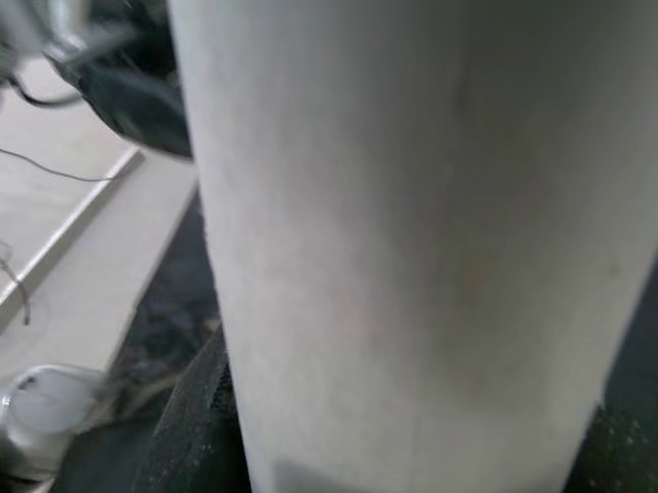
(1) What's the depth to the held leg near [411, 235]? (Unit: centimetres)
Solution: 5 cm from the camera.
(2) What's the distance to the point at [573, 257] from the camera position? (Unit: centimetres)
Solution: I'd say 5 cm.
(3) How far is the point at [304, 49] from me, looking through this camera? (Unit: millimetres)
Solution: 42 mm from the camera.
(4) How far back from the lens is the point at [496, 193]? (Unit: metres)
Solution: Estimated at 0.04 m.
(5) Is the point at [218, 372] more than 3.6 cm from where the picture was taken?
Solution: yes
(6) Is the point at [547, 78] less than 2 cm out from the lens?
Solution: no
